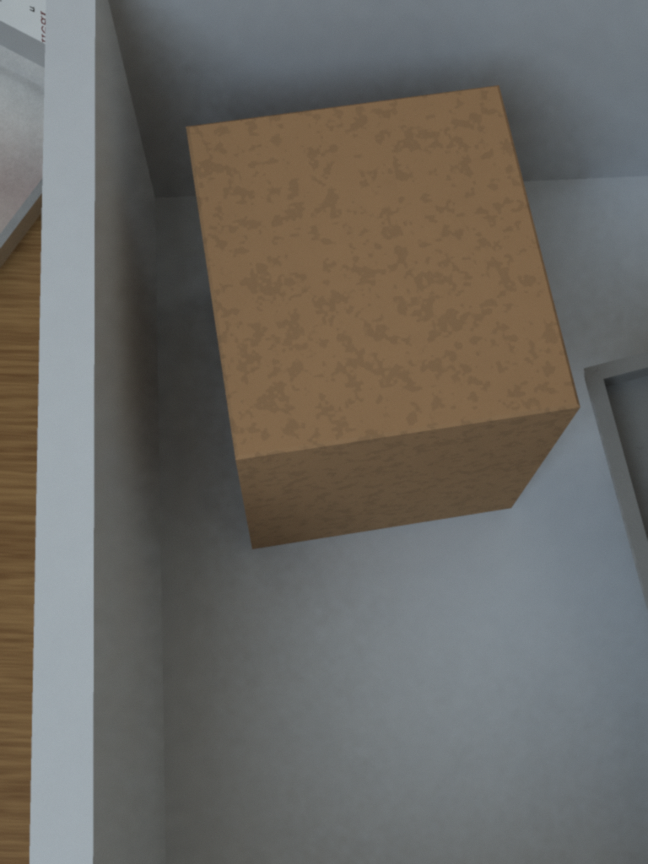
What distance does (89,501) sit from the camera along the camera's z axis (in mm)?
228

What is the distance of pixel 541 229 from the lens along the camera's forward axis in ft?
1.252

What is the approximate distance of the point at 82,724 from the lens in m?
0.215

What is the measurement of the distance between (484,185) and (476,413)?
0.196 ft

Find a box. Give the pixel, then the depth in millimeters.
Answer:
(379,313), 269 millimeters

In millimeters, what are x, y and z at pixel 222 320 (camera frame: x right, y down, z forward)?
(-24, -26, 268)

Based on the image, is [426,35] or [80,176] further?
[426,35]

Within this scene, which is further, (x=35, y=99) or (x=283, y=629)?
(x=35, y=99)

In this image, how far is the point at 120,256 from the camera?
0.287 m

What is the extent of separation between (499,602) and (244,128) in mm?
157

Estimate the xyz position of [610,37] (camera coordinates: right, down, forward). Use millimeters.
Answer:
(80, -110, 317)

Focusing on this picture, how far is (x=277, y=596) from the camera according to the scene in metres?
0.341

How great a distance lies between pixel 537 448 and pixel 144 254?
13.3 centimetres

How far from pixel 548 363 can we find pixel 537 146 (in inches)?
5.03

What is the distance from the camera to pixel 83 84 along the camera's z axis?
259mm

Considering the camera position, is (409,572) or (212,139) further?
(409,572)

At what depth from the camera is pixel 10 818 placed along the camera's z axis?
1.057 feet

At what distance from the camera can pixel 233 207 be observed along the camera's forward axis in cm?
27.7
